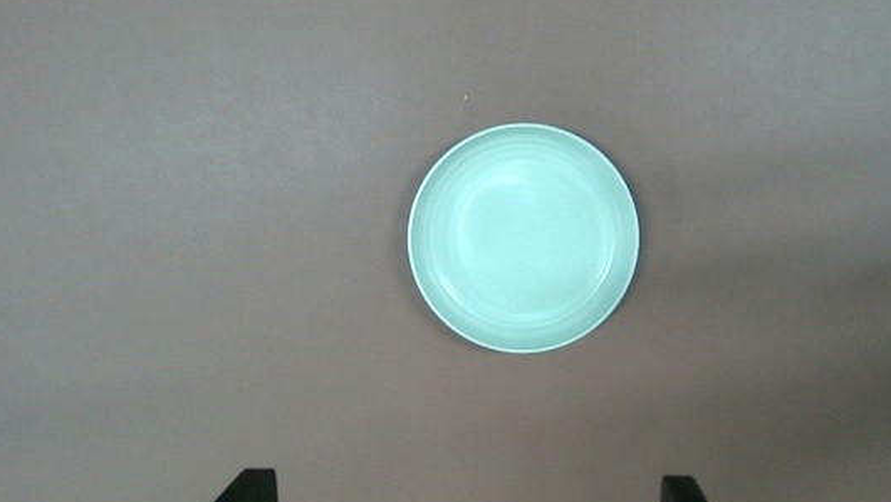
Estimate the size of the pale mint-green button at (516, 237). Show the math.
Actual size ≈ 18.7 cm
Opposite edges: (408, 237), (638, 237)
Size in the image = 638 − 408 = 230 px
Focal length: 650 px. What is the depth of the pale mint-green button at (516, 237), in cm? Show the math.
Distance = focal length × actual size ÷ size in the image = 650 × 18.7 ÷ 230 = 52.8 cm
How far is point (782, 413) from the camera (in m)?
0.564
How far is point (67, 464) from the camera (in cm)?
58.6
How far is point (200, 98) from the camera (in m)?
0.531
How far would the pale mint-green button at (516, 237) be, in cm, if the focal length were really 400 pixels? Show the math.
Distance = focal length × actual size ÷ size in the image = 400 × 18.7 ÷ 230 = 32.5 cm
